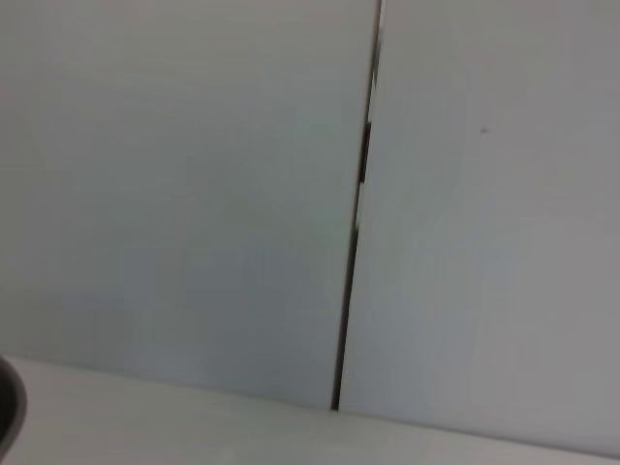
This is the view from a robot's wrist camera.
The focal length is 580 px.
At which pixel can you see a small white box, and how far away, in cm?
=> not in view
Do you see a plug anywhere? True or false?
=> false
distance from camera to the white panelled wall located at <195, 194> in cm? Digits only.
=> 41.7
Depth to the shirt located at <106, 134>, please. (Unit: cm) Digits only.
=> no shirt visible
